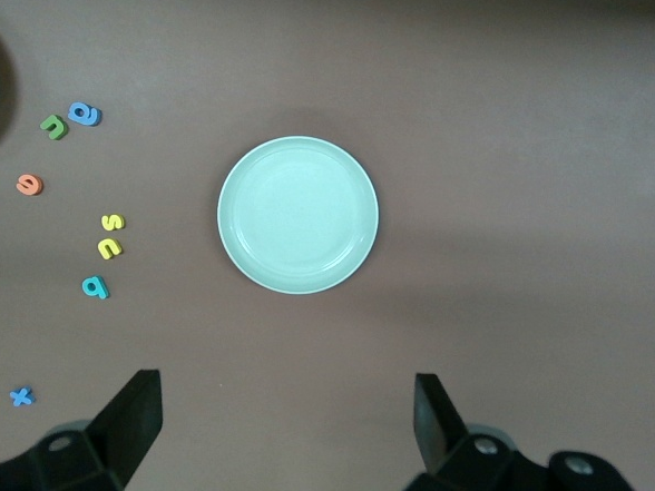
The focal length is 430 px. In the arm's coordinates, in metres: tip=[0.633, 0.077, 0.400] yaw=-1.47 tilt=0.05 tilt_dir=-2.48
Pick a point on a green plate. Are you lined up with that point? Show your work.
Green plate: pixel (297, 216)
Going straight down, the gripper lands at: (301, 224)
Gap right in the image: about -0.004 m
Gap up in the image: about 0.010 m
Image right, in the arm's axes = (cos(yaw), sin(yaw)) = (cos(-1.47), sin(-1.47)) = (0.101, -0.995)
Image up, in the arm's axes = (-sin(yaw), cos(yaw)) = (0.995, 0.101)
Move = gap right * image right + gap up * image up = -0.004 * (0.101, -0.995) + 0.010 * (0.995, 0.101) = (0.010, 0.005) m
New position = tip + move = (0.633, 0.077) + (0.010, 0.005) = (0.643, 0.082) m
Length of the move = sqrt(0.010^2 + 0.005^2) = 0.011 m
Lined up (within 0.02 m)? 0.011 < 0.02, so yes
